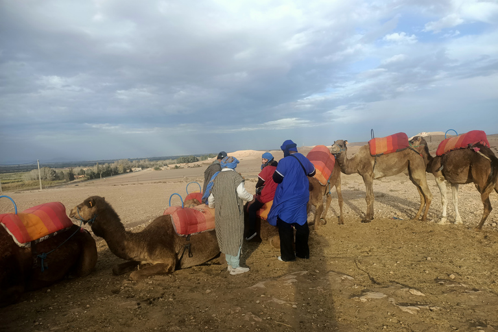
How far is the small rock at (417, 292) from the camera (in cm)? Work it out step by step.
Opposite edges: (408, 290), (425, 295)
True size: about 24.9 cm
Size in the image = sqrt((425 - 408)^2 + (295 - 290)^2) = 18 px
Focal length: about 300 px
Distance = focal length * true size / size in the image = 300 * 24.9 / 18 = 415.0 cm
